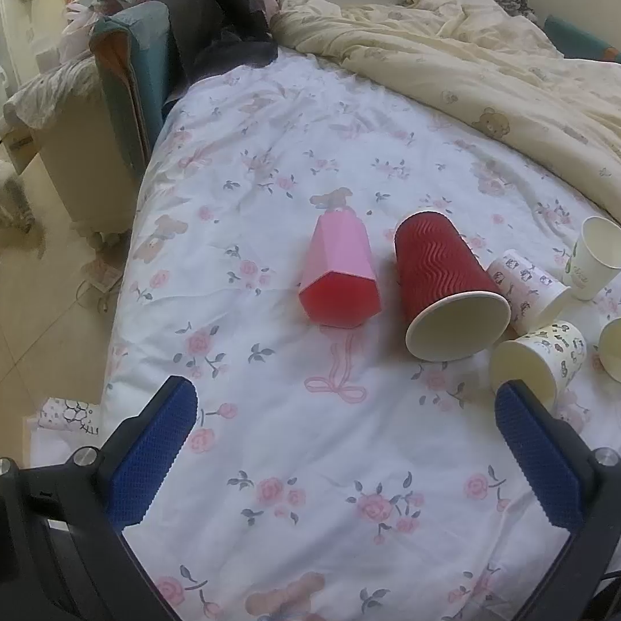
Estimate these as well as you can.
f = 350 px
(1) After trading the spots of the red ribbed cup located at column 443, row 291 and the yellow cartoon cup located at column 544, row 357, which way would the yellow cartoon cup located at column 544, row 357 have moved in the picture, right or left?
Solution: Left
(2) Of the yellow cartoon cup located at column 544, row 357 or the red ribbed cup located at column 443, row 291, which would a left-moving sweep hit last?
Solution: The red ribbed cup
